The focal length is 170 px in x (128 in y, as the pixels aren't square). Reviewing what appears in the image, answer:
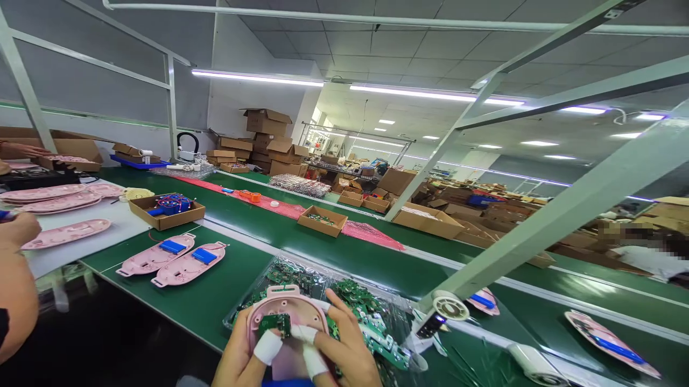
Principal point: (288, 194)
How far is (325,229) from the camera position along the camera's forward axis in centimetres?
79.9

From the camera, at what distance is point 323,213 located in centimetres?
96.8

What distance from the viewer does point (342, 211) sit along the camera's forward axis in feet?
4.551

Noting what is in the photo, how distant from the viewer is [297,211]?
981 mm

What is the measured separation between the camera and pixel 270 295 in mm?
210

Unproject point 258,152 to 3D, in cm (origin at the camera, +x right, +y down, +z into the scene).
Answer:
(-50.1, -92.9, 278.9)

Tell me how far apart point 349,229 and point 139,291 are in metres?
0.850

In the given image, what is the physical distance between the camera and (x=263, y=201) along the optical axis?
1010 mm

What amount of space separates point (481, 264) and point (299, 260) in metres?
0.460

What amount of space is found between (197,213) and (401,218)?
1214 millimetres

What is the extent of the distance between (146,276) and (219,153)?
143.0 centimetres

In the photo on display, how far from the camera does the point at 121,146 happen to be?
1232 millimetres

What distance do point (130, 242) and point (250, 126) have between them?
2.820 metres

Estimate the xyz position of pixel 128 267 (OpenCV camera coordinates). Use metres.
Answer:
(-0.415, 0.250, 0.437)

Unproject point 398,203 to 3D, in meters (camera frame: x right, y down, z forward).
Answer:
(0.711, 0.073, 1.098)

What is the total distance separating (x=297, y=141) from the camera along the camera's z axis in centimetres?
393.0

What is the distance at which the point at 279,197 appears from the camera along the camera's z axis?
57.63 inches
